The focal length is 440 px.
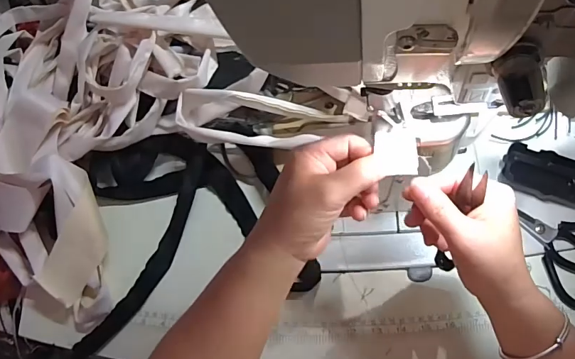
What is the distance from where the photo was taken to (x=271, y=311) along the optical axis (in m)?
0.335

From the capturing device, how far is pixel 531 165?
454 mm

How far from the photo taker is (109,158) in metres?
0.544

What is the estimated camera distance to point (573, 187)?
1.418 feet

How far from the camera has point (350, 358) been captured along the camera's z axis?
0.414m

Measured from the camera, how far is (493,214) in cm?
28.1

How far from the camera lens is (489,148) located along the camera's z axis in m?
0.470

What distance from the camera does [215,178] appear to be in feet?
1.750

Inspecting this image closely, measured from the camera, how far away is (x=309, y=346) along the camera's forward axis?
0.426 m
